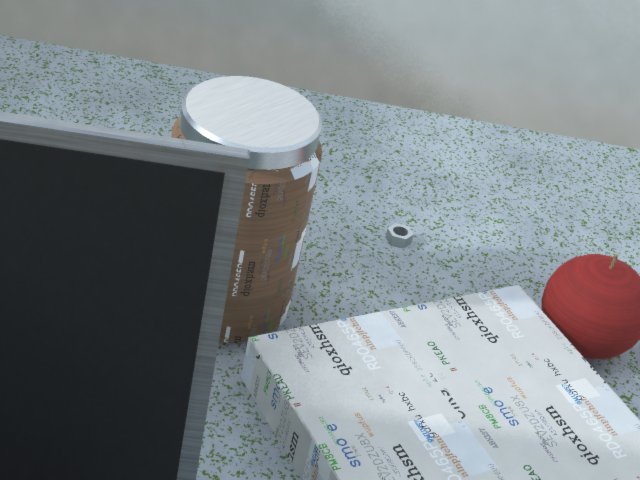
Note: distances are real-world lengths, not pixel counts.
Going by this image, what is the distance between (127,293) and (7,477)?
0.392 ft

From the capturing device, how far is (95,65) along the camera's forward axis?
97.7cm

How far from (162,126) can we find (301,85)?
0.678ft

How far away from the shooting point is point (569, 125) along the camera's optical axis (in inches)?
43.62

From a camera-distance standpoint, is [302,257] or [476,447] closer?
[476,447]

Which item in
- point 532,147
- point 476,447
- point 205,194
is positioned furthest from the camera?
point 532,147

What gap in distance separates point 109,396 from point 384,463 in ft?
0.52

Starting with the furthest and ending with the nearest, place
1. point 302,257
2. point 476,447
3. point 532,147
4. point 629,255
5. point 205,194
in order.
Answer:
point 532,147
point 629,255
point 302,257
point 476,447
point 205,194

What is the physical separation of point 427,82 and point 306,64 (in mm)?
108

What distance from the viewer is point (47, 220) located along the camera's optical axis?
0.52 meters

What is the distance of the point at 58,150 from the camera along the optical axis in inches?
19.82

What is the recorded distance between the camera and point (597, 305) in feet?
2.47

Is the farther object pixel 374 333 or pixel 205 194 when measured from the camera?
pixel 374 333

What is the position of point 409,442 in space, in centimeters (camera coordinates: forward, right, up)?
(65.6, 4.7, -10.7)

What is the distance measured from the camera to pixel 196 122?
668 mm

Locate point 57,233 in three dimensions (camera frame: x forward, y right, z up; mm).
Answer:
(522, -111, 3)

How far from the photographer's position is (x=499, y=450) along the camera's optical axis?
0.66m

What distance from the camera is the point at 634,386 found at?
2.555ft

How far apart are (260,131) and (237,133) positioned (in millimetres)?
14

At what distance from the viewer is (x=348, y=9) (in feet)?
3.45

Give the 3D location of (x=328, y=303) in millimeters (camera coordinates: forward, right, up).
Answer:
(790, 5, -41)

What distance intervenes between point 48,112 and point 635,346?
449mm
